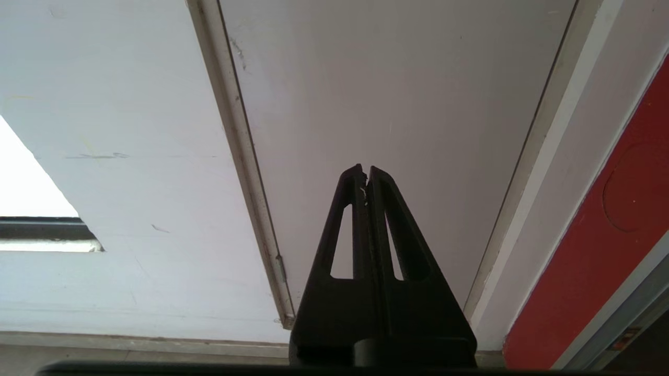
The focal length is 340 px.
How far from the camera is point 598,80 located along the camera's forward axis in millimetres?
500

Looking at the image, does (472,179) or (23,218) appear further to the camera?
(23,218)

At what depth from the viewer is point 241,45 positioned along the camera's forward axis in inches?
21.04

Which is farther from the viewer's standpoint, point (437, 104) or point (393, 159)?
point (393, 159)

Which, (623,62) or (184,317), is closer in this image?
(623,62)

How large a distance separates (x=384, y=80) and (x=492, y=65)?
166 millimetres

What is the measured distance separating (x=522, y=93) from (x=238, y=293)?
31.82 inches

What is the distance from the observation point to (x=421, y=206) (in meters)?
0.72

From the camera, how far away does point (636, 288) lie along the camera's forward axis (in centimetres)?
51.3

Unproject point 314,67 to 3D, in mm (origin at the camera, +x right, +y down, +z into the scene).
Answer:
(-35, -199, 548)

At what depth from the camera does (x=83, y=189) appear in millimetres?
716

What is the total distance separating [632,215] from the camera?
20.59 inches

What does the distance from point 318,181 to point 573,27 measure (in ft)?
1.58

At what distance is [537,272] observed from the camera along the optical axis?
78.0 centimetres

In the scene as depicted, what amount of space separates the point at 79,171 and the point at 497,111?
0.80 metres

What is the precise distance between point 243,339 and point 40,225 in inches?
25.51

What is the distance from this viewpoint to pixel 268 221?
2.573 ft

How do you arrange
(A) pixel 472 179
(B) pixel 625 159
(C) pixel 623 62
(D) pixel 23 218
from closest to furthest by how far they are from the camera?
(C) pixel 623 62, (B) pixel 625 159, (A) pixel 472 179, (D) pixel 23 218

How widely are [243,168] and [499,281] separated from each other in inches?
25.34

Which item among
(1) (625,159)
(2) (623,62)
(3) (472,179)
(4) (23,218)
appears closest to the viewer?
(2) (623,62)

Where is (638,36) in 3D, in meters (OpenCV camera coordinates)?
(0.405, -0.208, 0.460)

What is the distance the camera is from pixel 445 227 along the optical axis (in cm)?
75.8

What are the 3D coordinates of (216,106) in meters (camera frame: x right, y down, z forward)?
(-0.200, -0.142, 0.573)
